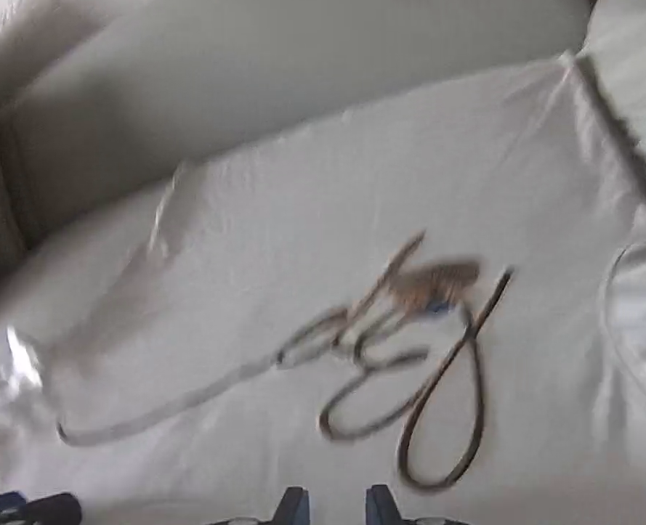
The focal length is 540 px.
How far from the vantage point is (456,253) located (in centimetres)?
32.4

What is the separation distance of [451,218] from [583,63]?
31.2cm

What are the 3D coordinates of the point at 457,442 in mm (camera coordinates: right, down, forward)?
(53, 70, 199)

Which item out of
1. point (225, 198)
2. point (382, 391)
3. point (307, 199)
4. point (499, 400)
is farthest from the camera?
point (225, 198)

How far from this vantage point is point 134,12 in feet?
2.291

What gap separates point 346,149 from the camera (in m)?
0.561

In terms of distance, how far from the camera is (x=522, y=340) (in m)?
0.235

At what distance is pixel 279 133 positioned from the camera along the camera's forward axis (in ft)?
2.146

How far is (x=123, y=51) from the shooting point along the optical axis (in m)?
0.698

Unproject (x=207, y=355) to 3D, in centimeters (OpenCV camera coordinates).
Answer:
(-7.6, 5.9, 34.2)

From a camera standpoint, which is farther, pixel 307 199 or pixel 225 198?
pixel 225 198

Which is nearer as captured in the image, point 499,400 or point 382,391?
point 499,400

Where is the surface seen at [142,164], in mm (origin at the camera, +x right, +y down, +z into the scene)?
(-257, -148, 737)

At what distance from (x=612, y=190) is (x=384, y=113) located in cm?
32.1

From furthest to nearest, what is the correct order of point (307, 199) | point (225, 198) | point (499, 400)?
1. point (225, 198)
2. point (307, 199)
3. point (499, 400)

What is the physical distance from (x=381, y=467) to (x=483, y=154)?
307 millimetres

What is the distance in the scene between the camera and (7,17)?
0.792 meters

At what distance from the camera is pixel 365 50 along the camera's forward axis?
591 mm

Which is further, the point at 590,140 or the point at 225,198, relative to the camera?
the point at 225,198

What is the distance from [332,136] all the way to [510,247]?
347 mm

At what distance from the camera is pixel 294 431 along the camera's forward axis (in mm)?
244

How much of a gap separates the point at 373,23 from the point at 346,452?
512 mm

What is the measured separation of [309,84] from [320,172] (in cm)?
15.6
